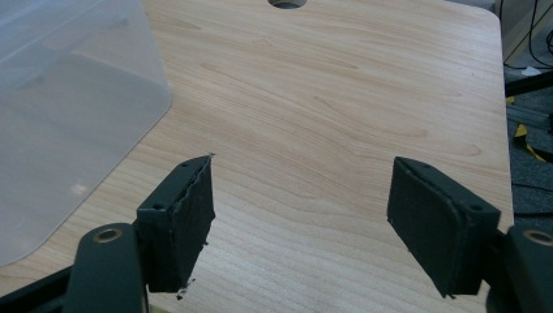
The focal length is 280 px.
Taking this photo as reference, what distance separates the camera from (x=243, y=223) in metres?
0.187

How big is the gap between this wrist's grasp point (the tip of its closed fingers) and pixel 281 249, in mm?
83

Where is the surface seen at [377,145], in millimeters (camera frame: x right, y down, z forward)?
(81, -9, 226)

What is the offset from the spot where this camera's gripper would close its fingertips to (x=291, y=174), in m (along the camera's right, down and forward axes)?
(0.003, 0.007, 0.097)

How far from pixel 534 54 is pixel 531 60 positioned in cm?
2.9

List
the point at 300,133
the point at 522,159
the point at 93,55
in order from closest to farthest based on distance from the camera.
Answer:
the point at 93,55
the point at 300,133
the point at 522,159

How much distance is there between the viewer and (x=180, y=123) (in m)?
0.236

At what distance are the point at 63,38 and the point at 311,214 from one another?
0.171 meters

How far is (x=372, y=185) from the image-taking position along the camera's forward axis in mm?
205

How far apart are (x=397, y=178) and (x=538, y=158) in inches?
47.62

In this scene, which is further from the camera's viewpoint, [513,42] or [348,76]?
[513,42]

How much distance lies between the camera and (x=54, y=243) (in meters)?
0.176

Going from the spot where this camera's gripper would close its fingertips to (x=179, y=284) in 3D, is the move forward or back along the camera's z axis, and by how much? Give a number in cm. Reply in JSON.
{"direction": "back", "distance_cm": 4.2}

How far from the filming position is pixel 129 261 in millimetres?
56

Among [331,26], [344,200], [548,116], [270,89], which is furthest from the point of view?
[548,116]

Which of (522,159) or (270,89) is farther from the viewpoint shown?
(522,159)

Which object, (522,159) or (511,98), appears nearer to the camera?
(522,159)

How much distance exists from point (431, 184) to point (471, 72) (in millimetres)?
268

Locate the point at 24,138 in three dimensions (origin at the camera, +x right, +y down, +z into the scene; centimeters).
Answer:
(-12.9, -0.9, 14.4)

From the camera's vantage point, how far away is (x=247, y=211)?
0.191 metres

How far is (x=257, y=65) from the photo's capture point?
281 millimetres

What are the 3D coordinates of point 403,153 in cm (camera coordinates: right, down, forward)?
(10.1, -0.2, 22.3)

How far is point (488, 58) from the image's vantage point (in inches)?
11.64

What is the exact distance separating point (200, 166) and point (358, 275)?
0.127m

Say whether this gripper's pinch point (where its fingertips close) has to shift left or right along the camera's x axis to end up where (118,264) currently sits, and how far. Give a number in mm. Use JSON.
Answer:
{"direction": "left", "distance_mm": 40}

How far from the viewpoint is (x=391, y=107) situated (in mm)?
252

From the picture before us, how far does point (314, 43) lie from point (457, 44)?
0.157 m
